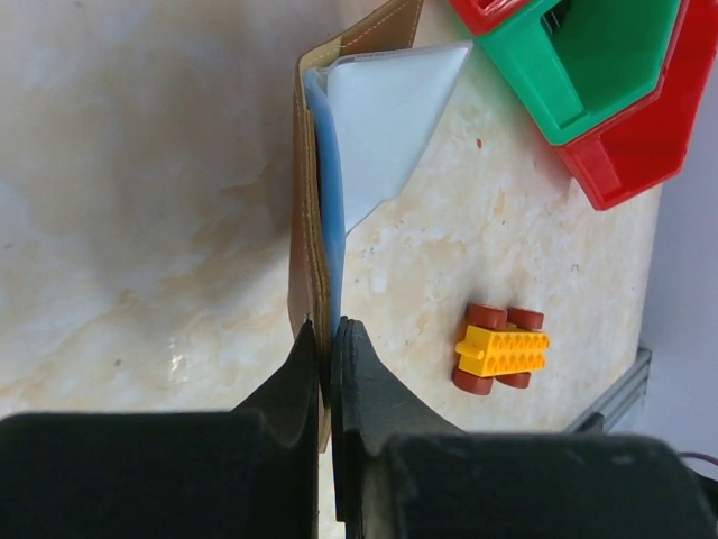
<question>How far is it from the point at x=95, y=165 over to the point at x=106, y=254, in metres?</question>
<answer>Approximately 0.03 m</answer>
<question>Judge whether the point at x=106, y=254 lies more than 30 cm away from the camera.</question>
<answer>No</answer>
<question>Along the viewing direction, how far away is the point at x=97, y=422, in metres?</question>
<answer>Approximately 0.03 m</answer>
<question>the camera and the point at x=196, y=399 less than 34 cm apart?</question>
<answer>Yes</answer>
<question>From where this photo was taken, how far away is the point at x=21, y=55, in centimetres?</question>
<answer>Approximately 14 cm</answer>
